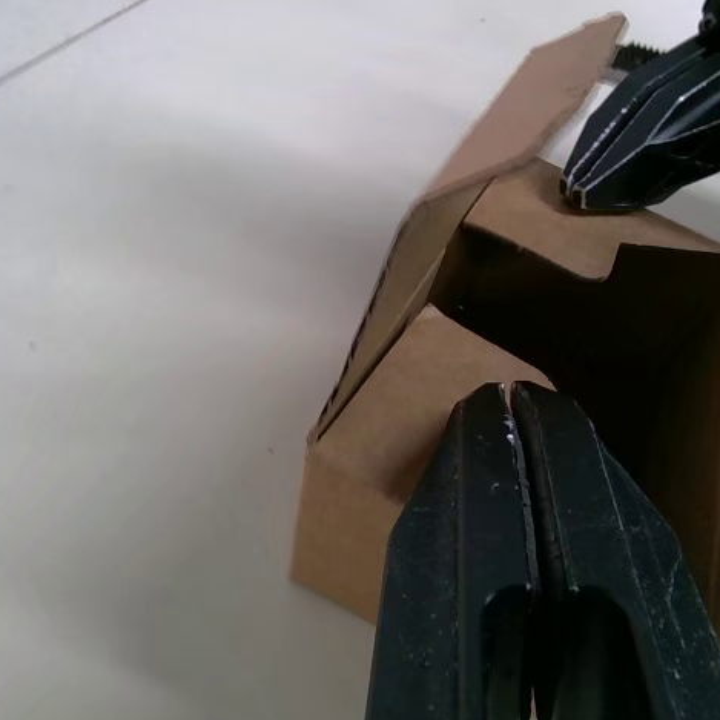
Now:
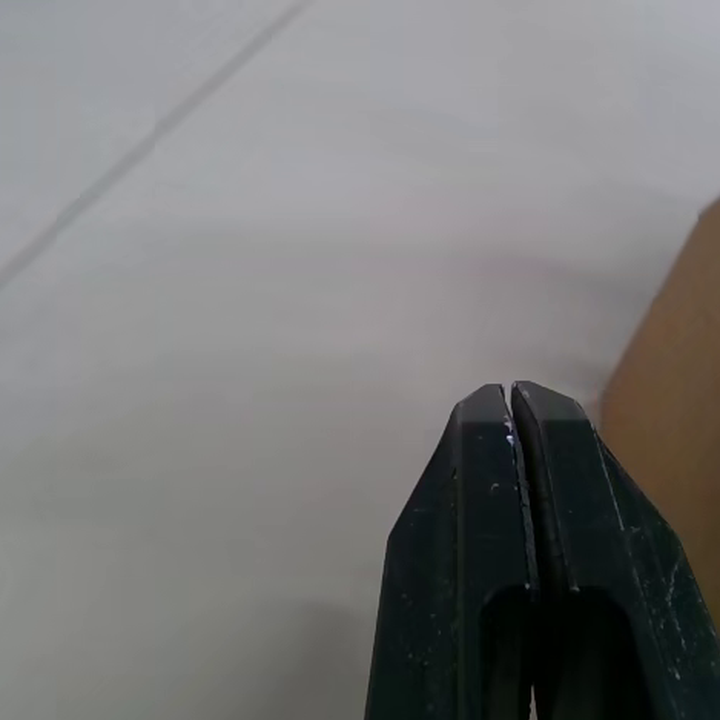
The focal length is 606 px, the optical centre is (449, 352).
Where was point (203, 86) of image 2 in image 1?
out of view
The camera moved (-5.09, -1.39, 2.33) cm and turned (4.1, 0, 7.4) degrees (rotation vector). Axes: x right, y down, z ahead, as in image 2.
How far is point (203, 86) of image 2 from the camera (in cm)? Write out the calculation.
Same point in image 1: out of view, so can't triangulate
Depth by eye ≈ 26.9 cm
